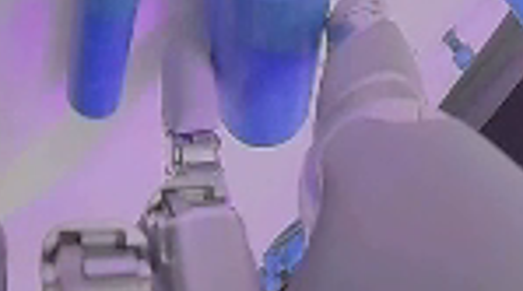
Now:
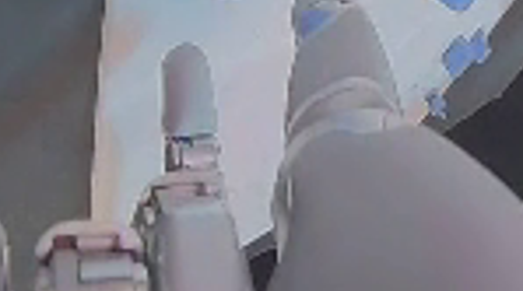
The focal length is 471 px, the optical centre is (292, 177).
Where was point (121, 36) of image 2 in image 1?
out of view
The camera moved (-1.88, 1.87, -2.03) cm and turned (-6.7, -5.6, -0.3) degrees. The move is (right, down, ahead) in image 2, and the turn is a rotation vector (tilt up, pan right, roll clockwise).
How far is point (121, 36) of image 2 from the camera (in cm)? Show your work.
Same point in image 1: out of view, so can't triangulate
Estimated depth ≈ 13.7 cm
